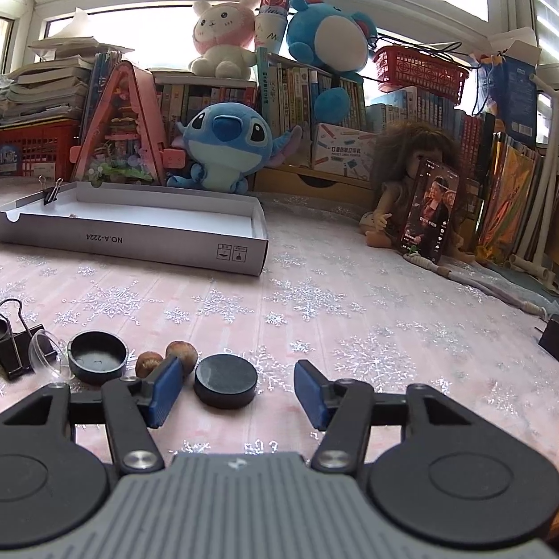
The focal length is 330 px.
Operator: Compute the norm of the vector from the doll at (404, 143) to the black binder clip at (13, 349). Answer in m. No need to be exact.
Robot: 0.58 m
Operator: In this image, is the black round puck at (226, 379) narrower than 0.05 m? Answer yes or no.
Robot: yes
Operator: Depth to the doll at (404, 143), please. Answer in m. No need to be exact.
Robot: 0.47 m
